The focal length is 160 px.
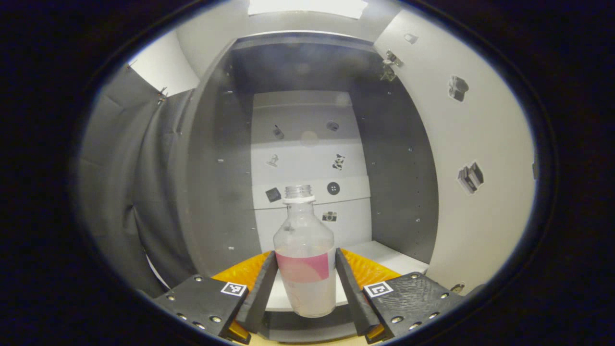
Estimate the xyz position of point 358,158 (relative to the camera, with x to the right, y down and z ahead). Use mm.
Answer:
(186, -63, 512)

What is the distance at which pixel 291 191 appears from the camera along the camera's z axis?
143 mm

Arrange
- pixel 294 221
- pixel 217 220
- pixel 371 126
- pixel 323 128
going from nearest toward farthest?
pixel 294 221 < pixel 217 220 < pixel 371 126 < pixel 323 128

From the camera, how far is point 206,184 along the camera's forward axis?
0.197 m

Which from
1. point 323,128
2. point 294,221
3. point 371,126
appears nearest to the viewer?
point 294,221

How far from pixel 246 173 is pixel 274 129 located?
0.669ft

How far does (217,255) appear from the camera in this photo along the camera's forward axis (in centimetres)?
17.9

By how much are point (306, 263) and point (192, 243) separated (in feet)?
0.484

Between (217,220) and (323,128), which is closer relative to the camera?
(217,220)

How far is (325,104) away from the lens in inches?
21.38

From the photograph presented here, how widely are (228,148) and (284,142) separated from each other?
0.765 ft

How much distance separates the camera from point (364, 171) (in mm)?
505

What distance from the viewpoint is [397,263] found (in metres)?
0.260

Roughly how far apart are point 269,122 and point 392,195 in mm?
479

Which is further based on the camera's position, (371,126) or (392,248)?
(371,126)

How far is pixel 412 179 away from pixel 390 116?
18.9cm

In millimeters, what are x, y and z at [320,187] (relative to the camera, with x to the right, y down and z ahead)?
(48, 47, 482)

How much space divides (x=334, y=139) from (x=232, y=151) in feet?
1.126

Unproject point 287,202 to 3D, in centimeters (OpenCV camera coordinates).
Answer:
(-1.7, 3.0, 14.1)

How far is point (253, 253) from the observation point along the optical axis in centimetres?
35.5

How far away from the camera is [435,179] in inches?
8.01

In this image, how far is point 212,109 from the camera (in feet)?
0.688

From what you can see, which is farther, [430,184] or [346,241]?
[346,241]
